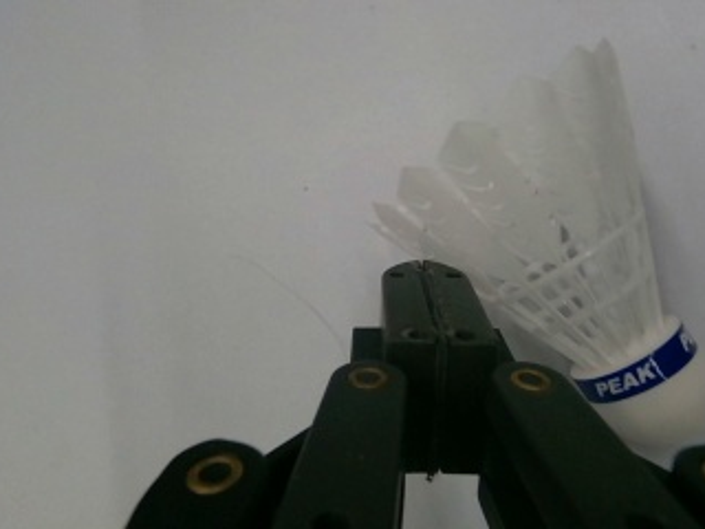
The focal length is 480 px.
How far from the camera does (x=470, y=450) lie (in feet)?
0.250

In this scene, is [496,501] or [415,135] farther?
[415,135]

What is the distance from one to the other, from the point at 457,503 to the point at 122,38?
20.0 centimetres

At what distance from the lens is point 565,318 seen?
0.094 m

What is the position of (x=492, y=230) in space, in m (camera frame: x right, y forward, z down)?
(0.033, 0.112, -0.008)

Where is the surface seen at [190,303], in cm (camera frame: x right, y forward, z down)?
(-4.9, 14.6, 1.2)

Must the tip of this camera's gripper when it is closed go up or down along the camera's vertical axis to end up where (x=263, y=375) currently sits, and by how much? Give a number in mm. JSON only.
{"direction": "down", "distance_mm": 22}

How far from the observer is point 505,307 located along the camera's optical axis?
0.101 metres

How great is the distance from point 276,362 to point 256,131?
78mm

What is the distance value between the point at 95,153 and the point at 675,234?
186mm

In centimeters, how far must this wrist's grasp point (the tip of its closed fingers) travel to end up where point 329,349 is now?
3.2

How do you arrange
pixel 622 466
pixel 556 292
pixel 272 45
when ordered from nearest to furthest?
pixel 622 466
pixel 556 292
pixel 272 45

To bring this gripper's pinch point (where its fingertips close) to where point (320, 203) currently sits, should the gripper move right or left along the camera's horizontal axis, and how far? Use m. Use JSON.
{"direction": "left", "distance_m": 0.023}

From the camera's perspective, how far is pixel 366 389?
70mm

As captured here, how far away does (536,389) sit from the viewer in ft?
0.222

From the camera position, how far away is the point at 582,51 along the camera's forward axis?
0.141 m

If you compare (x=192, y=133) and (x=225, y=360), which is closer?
(x=225, y=360)

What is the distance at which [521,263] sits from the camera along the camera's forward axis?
104 mm

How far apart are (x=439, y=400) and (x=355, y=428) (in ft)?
0.067

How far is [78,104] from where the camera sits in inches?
7.19

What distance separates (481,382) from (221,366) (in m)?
0.085

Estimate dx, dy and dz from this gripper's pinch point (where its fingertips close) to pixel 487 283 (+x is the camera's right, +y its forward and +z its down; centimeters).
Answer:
(1.7, -0.5, -0.4)

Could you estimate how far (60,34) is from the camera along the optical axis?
197mm

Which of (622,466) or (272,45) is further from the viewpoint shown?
(272,45)

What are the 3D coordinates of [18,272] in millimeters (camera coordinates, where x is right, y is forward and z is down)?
(-112, 164, 3)

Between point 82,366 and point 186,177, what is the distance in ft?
0.220

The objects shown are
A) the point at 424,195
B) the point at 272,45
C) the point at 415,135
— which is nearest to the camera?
the point at 424,195
